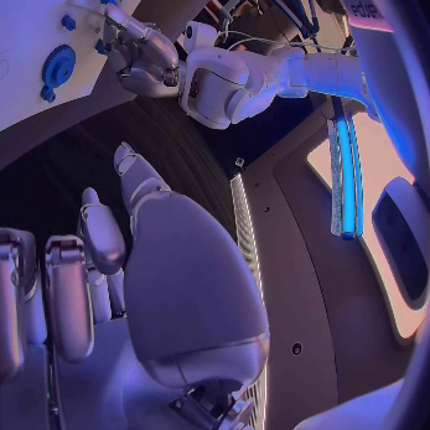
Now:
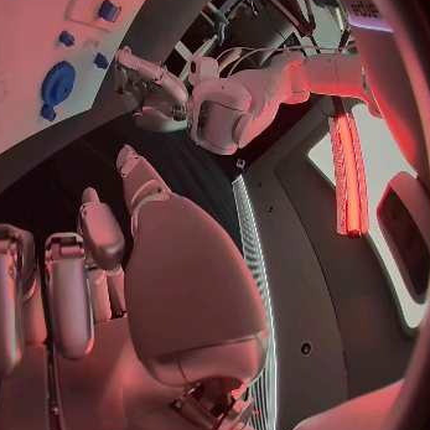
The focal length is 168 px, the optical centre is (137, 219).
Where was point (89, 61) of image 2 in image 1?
[90, 46]
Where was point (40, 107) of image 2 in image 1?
[40, 88]
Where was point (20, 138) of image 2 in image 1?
[20, 117]
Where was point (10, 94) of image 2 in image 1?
[12, 73]
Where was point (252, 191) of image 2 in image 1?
[249, 190]
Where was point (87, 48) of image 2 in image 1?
[88, 34]
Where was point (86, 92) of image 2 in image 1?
[86, 77]
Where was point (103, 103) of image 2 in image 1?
[102, 90]
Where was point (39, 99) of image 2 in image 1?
[39, 80]
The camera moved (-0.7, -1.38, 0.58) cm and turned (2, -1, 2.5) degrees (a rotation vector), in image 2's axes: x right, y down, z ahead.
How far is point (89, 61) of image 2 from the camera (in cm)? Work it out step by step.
Same point in image 1: (90, 46)
Lens distortion: too large to triangulate
Depth by eye ≈ 23.9 cm
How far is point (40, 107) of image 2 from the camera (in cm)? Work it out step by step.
Same point in image 1: (40, 88)
Lens distortion: too large to triangulate
Depth by eye ≈ 21.4 cm
